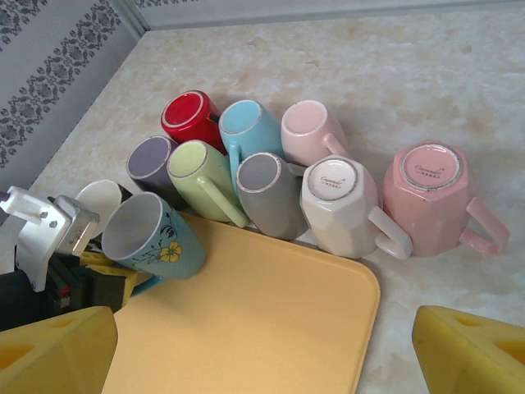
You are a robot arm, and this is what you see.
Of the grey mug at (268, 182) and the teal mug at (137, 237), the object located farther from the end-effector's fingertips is the teal mug.
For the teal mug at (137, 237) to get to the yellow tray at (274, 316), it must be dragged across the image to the right.
